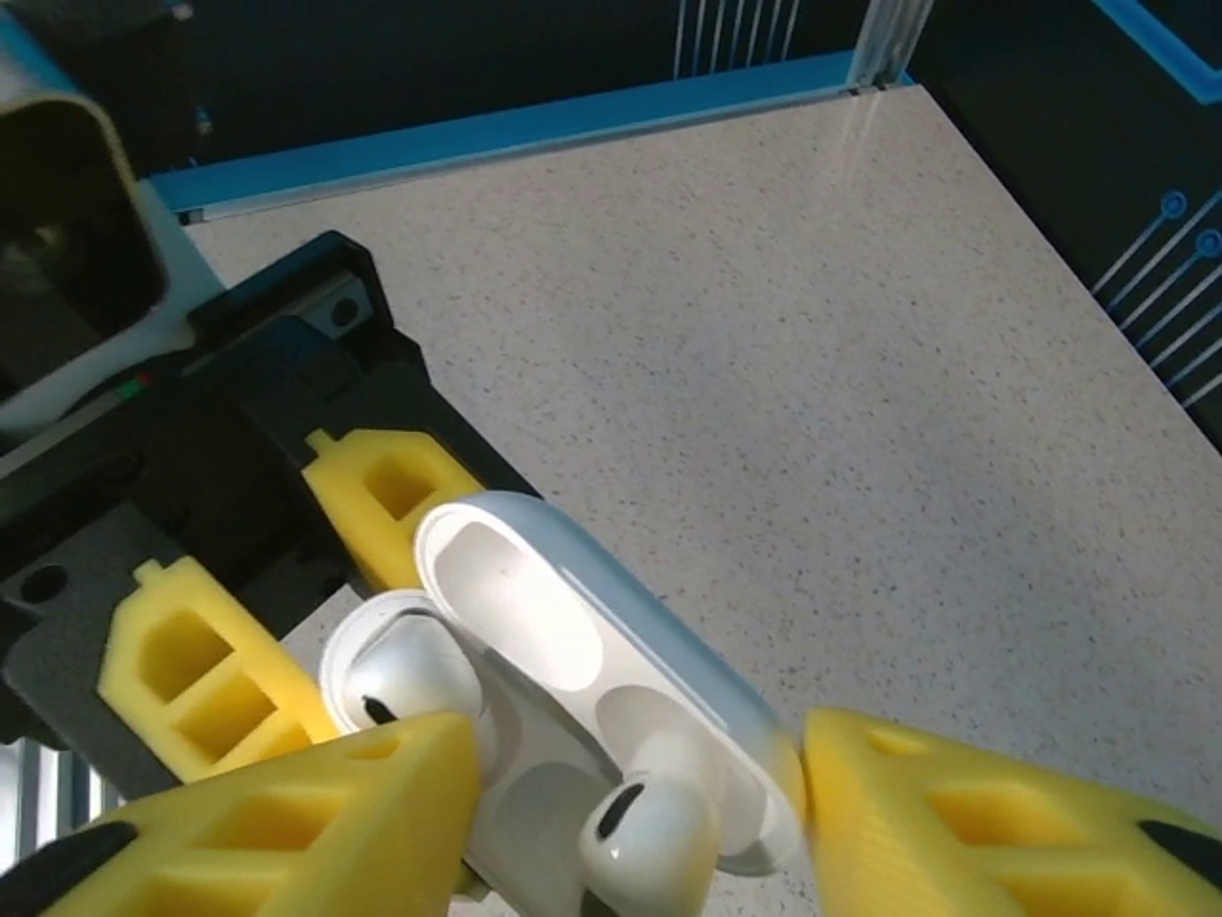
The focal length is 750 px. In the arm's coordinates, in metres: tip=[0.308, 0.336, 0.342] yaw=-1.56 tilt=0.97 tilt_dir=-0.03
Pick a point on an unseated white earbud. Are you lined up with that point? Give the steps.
Unseated white earbud: at (650, 841)
Spot straight below the gripper: (624, 743)
Gap right in the picture ≈ 0.002 m
Gap up in the picture ≈ -0.011 m
Picture right, in the arm's axes = (cos(yaw), sin(yaw)) = (cos(-1.56), sin(-1.56)) = (0.011, -1.000)
Picture up, in the arm's axes = (-sin(yaw), cos(yaw)) = (1.000, 0.011)
Move = gap right * picture right + gap up * picture up = 0.002 * (0.011, -1.000) + (-0.011) * (1.000, 0.011) = (-0.011, -0.002) m
Target = tip + move = (0.308, 0.336) + (-0.011, -0.002) = (0.297, 0.334) m
Length of the move = sqrt((-0.011)^2 + (-0.002)^2) = 0.011 m
Lined up (within 0.02 m)? 0.011 < 0.02, so yes
